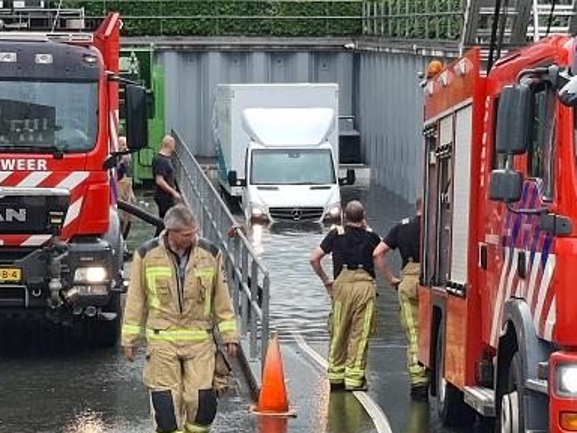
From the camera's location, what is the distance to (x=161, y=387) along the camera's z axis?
1049 cm

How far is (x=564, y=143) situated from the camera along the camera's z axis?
371 inches

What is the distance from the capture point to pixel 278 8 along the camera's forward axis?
164 ft

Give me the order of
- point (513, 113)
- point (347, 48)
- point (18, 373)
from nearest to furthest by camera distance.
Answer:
point (513, 113), point (18, 373), point (347, 48)

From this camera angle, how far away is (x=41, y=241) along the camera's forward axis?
1674 centimetres

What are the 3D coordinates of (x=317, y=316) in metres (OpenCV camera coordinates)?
(0.35, 1.20, 20.93)

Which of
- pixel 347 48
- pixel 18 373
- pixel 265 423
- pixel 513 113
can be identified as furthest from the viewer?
pixel 347 48

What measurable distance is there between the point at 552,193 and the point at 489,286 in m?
2.02

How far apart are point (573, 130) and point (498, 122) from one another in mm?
679

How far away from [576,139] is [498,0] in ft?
9.09

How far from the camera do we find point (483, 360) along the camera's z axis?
11969 mm

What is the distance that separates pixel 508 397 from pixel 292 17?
131ft

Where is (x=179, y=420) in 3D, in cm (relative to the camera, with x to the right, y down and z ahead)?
(-67, 125, 1064)

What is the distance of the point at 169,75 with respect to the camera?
158 feet

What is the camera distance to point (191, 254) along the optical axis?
419 inches

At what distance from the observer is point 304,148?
34959 mm

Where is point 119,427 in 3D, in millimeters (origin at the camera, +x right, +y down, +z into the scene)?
(-1288, 1609, 13248)

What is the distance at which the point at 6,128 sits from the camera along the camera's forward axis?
17.0 m

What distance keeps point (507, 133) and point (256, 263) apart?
671 cm

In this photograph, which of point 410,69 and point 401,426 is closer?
point 401,426

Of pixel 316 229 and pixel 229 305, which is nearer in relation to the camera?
pixel 229 305

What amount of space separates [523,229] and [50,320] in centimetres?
825
